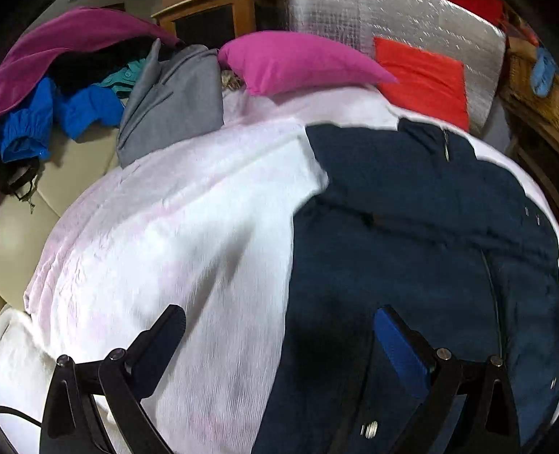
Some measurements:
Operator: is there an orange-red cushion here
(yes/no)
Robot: yes
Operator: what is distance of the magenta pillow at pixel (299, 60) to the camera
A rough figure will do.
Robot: approx. 380 mm
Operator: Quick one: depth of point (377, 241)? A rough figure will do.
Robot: approx. 214 mm
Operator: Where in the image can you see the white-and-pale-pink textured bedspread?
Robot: (177, 241)
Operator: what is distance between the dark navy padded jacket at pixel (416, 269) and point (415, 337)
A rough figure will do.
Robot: approx. 142 mm
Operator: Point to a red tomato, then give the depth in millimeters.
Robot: I can't find the red tomato in this picture.
